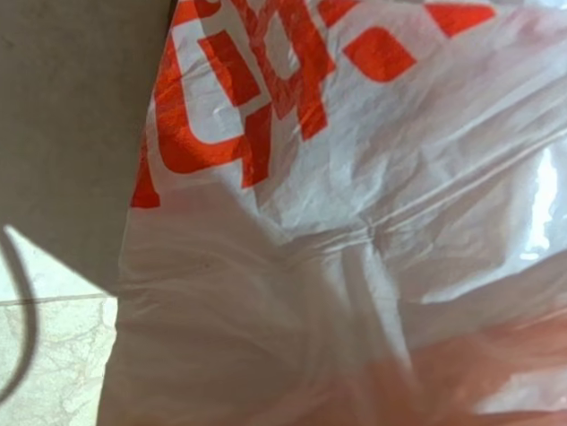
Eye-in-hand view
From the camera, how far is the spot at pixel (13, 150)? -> ~32.2 cm
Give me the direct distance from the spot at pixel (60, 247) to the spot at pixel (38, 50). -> ~10.9 cm
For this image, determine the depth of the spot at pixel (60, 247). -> ~34.8 cm
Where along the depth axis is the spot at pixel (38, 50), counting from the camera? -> ~31.4 cm
